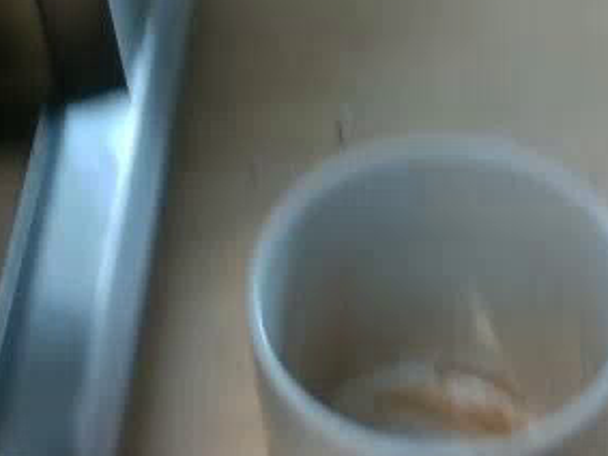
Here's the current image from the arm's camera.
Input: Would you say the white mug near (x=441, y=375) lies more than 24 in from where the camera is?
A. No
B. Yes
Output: A
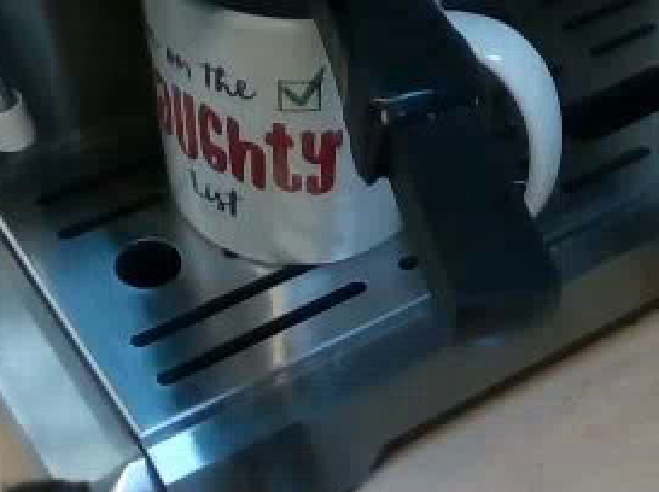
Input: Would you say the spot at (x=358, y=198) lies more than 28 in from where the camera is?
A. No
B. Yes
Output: A
